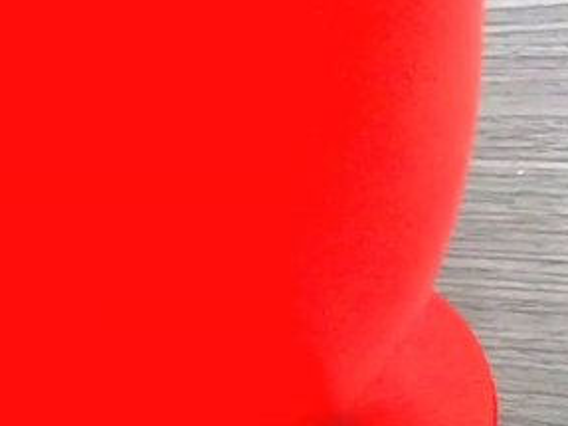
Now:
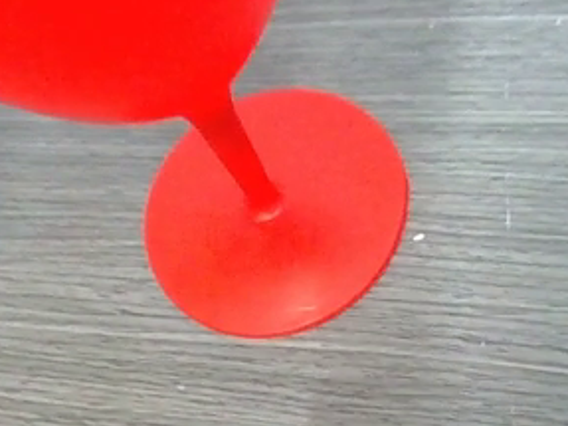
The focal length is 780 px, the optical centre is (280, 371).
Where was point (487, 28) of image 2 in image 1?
out of view
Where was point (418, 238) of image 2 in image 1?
out of view
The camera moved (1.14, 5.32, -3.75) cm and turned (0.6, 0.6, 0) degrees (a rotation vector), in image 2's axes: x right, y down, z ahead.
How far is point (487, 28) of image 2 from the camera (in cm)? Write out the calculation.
Same point in image 1: out of view, so can't triangulate
Depth ≈ 21.4 cm
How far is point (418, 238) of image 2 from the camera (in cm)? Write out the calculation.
Same point in image 1: out of view, so can't triangulate
Depth ≈ 20.3 cm
